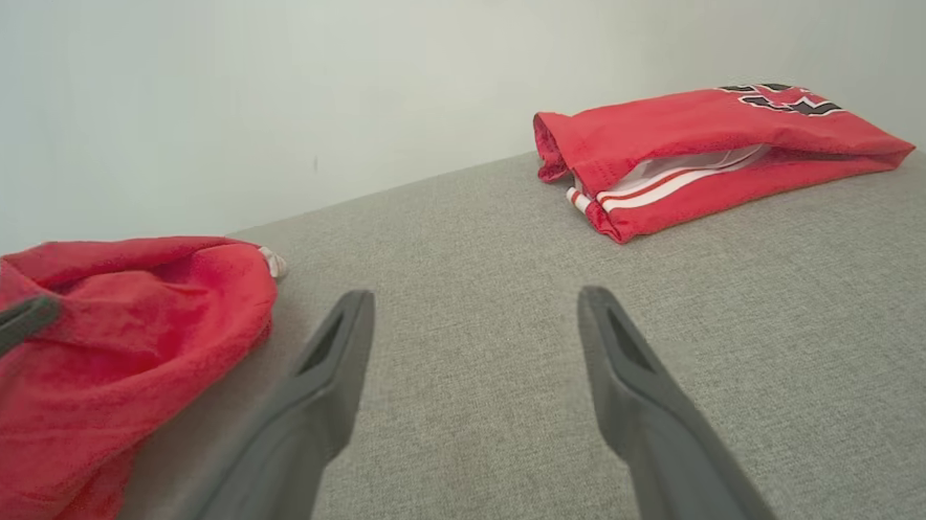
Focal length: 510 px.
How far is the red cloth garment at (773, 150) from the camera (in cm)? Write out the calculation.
True span ≈ 20.4 cm
Edge pixels: (575, 178), (889, 135)
Span in pixels = √((889 - 575)² + (178 - 135)²) = 317 px
Distance = focal length × true span / span in pixels = 510 × 20.4 / 317 = 32.8 cm
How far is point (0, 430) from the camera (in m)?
0.17
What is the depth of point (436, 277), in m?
0.30
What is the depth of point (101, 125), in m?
0.56
